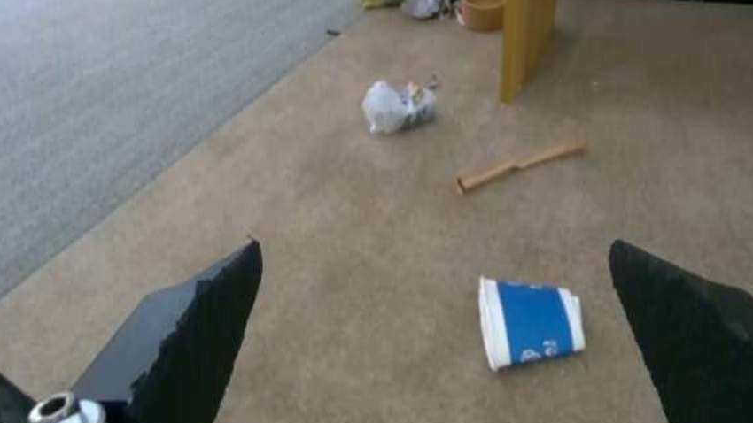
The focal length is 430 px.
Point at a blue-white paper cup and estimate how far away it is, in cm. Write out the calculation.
Pixel: (531, 319)
Edges: (481, 324), (580, 312)
Span in the image = √((580 − 481)² + (324 − 312)²) = 100 px
Real span ≈ 12.0 cm
Depth = focal length × real span / span in the image = 430 × 12.0 / 100 = 51.6 cm
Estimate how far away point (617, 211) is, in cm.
65.2
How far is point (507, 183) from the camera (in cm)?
71.9
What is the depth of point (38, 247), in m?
0.733
